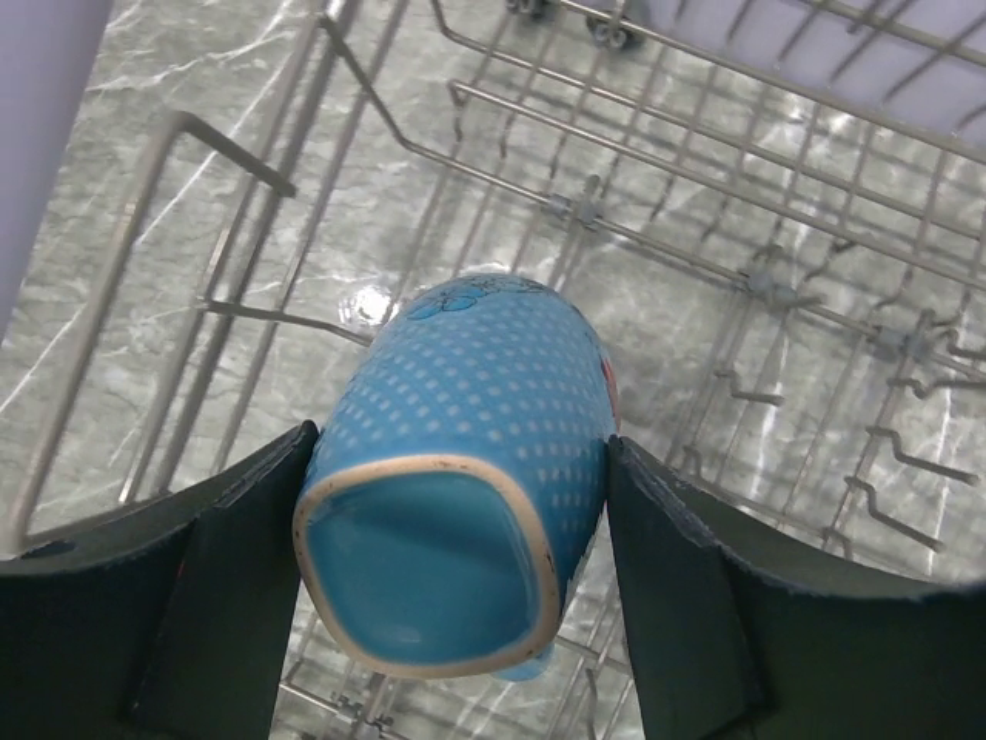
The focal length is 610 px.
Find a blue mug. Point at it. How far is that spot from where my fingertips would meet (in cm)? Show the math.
Where the fingertips would meet: pixel (466, 445), depth ≈ 14.9 cm
Blue mug: pixel (450, 504), depth ≈ 10.5 cm
Ahead = object depth - fingertip depth = 10.5 - 14.9 = -4.4 cm
Right of the fingertips ≈ -0.1 cm
Down from the fingertips ≈ 0.5 cm
Total distance = √(ahead² + right² + down²) = √((-4.4)² + (-0.1)² + 0.5²) = 4.4 cm
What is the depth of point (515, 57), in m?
0.350
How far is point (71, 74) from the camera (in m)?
0.381
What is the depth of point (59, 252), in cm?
37.7
